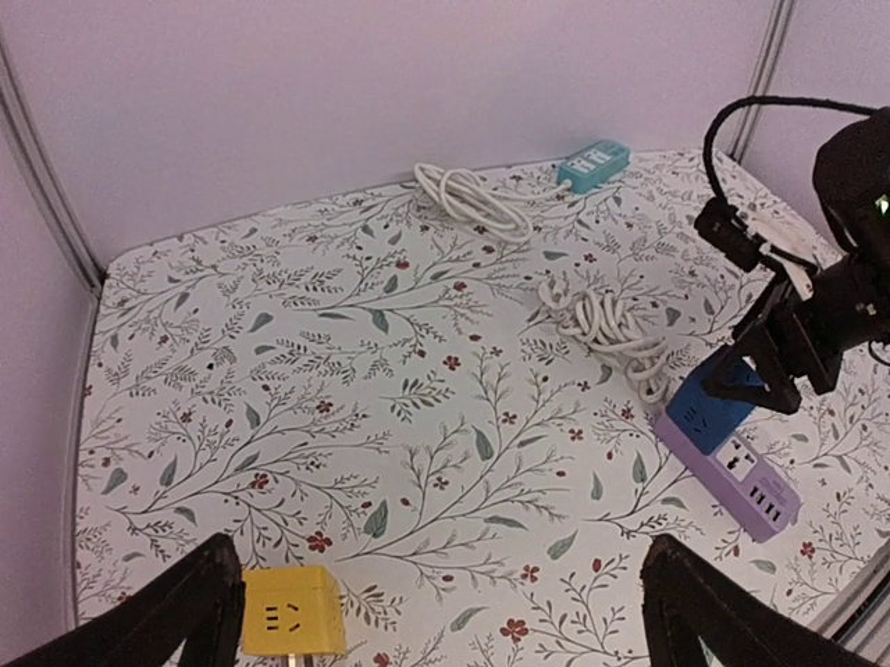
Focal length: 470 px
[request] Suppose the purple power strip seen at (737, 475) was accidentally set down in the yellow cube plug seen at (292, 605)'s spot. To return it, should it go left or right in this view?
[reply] right
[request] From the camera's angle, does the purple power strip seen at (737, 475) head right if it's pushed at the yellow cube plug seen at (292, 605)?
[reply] no
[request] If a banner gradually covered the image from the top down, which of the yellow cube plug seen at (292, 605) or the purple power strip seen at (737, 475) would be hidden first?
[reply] the purple power strip
